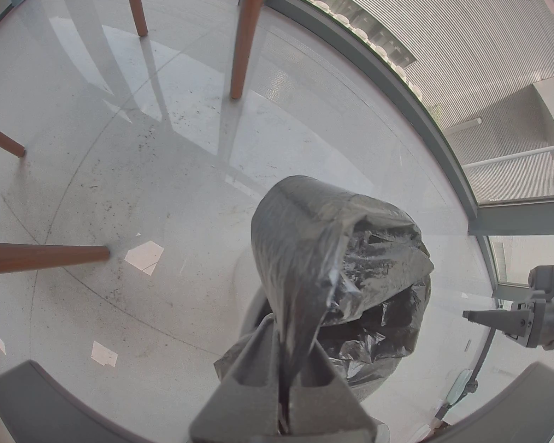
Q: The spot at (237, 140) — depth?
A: around 328 mm
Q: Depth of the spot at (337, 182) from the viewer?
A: around 413 mm
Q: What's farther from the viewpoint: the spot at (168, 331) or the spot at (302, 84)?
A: the spot at (302, 84)
